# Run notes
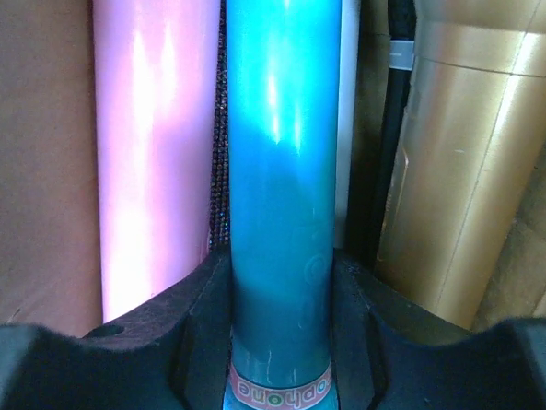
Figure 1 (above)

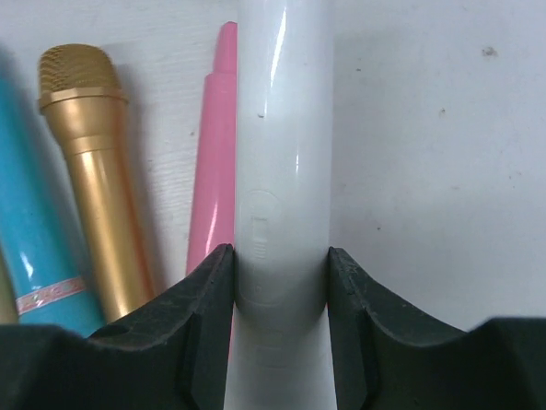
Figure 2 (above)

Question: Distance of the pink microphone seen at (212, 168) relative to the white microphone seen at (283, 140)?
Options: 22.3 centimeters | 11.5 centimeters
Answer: 11.5 centimeters

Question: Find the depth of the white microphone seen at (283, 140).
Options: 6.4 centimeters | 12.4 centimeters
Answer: 12.4 centimeters

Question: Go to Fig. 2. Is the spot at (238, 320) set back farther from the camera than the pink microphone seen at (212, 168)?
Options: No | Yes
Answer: No

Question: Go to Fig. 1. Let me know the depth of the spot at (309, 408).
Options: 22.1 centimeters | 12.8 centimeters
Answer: 12.8 centimeters

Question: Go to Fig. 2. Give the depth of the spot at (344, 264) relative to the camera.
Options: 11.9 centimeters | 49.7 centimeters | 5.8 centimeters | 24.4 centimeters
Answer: 11.9 centimeters

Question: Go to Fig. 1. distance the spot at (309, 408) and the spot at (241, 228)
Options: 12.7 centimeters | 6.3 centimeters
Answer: 6.3 centimeters

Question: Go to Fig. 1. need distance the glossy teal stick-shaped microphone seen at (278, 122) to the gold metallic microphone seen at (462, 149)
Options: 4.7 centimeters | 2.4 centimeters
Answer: 4.7 centimeters

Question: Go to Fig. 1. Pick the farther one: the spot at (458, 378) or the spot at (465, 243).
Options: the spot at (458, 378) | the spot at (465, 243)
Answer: the spot at (465, 243)

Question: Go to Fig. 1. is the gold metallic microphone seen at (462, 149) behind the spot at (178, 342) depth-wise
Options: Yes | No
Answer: Yes

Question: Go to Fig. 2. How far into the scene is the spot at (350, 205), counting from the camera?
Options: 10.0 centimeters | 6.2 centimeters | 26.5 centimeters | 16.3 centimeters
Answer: 26.5 centimeters

